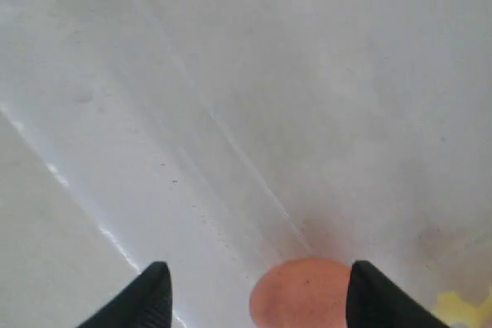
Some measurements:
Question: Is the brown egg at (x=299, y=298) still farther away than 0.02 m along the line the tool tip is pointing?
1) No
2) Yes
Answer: 2

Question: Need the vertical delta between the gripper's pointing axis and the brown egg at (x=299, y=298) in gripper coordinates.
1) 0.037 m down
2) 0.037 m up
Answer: 1

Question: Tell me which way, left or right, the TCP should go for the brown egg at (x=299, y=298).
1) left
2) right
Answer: 2

